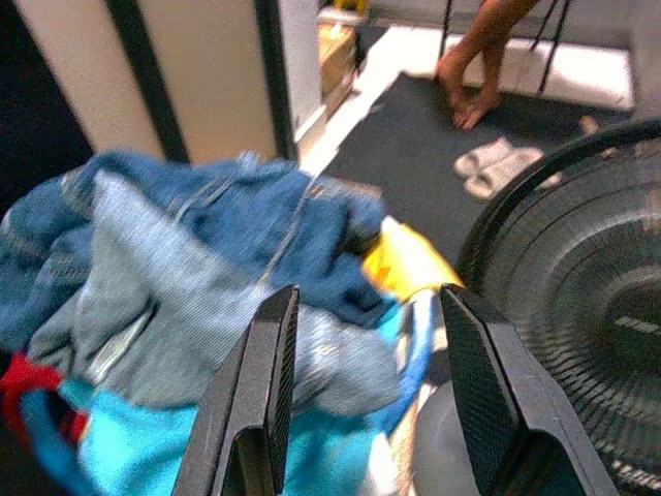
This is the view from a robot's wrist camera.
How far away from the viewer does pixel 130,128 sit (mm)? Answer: About 843 millimetres.
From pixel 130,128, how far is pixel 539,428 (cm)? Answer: About 93.1 centimetres apart.
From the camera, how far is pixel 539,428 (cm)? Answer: Depth: 6.6 centimetres.
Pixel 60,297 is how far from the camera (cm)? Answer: Maybe 21.7 centimetres.
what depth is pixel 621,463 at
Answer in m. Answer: Estimated at 0.363 metres.
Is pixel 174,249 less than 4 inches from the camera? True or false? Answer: false
